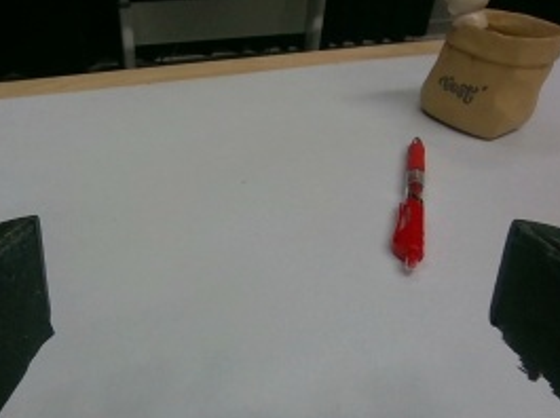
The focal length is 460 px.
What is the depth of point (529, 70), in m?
0.33
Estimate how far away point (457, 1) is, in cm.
33.6
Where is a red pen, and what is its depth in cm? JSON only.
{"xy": [411, 201], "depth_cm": 27.1}
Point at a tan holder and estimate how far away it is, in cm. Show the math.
Location: (493, 74)
Endpoints: (452, 127), (508, 11)
Size in pixels = sqrt((508 - 452)^2 + (127 - 11)^2) = 129 px
True size: about 10.1 cm
Depth = focal length * true size / size in pixels = 460 * 10.1 / 129 = 36.0 cm
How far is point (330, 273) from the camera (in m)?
0.23
